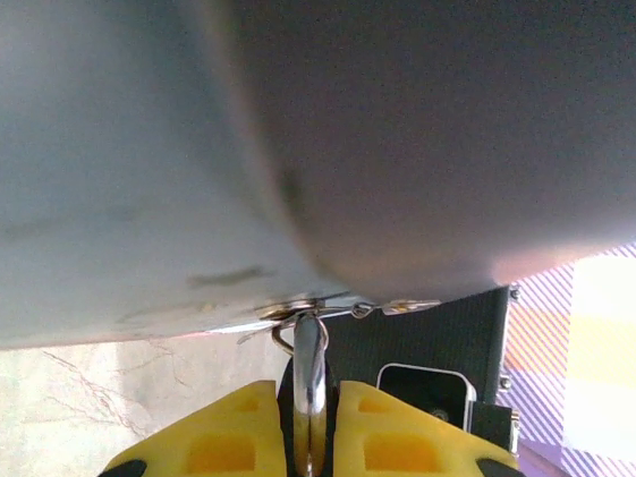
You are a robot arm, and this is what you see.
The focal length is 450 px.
Operator: What distance separates the spot at pixel (389, 403) from the camera? No need to be exact.
Robot: Around 78 millimeters
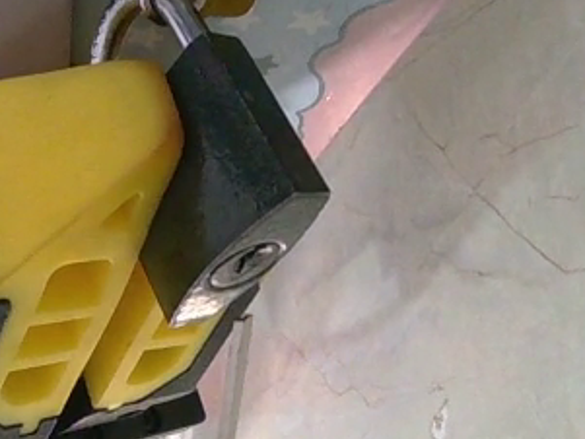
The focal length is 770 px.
Operator: What distance separates the spot at pixel (30, 350) from the camera? No need to be exact.
Robot: Around 106 millimeters
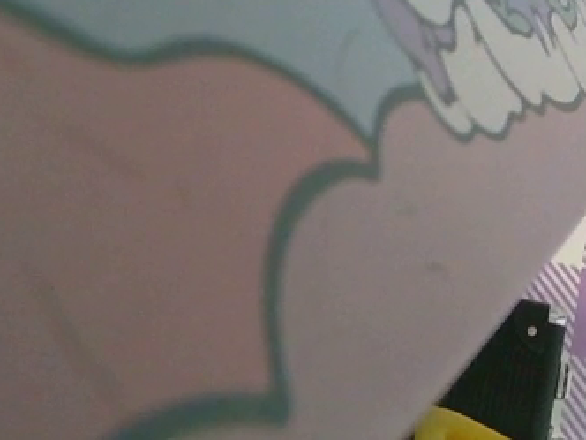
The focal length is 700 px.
Operator: What distance separates the spot at pixel (540, 433) from the camera? No need to be exact.
Robot: Around 470 millimeters
